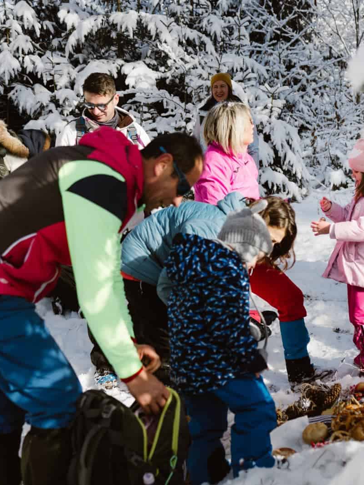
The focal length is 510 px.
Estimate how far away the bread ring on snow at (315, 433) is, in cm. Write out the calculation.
Endpoints: (301, 433), (328, 433)
Physical size ≈ 14.4 cm
Size in the image = 328 - 301 = 27 px
Depth = focal length × physical size / size in the image = 510 × 14.4 / 27 = 272.0 cm
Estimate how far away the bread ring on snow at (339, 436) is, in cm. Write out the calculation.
Endpoints: (329, 439), (350, 436)
Physical size ≈ 10.8 cm
Size in the image = √((350 - 329)² + (439 - 436)²) = 21 px
Depth = focal length × physical size / size in the image = 510 × 10.8 / 21 = 262.3 cm
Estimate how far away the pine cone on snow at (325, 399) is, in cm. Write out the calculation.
Endpoints: (303, 393), (341, 393)
Physical size ≈ 23.2 cm
Size in the image = 341 - 303 = 38 px
Depth = focal length × physical size / size in the image = 510 × 23.2 / 38 = 311.4 cm
